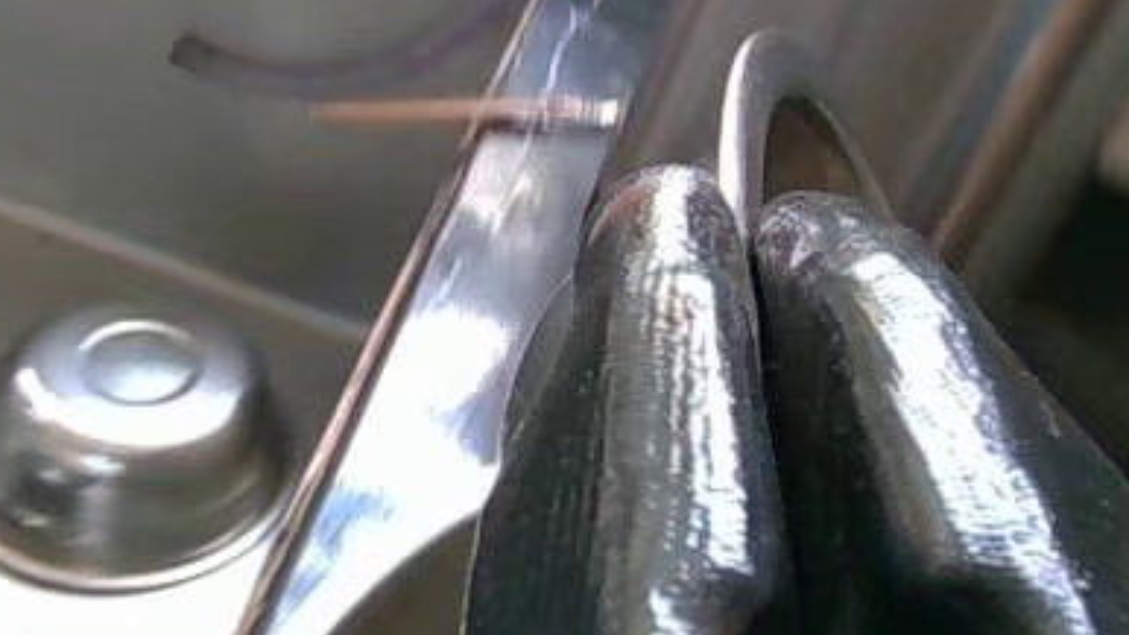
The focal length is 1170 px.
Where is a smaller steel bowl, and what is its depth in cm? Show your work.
Location: (121, 457)
Edge pixels: (98, 588), (134, 309)
Apparent size = √((134 − 98)² + (588 − 309)²) = 281 px
Real size ≈ 11.5 cm
Depth = focal length × real size / apparent size = 1170 × 11.5 / 281 = 47.9 cm
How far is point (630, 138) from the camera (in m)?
0.321
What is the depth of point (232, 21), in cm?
52.3
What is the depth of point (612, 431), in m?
0.062
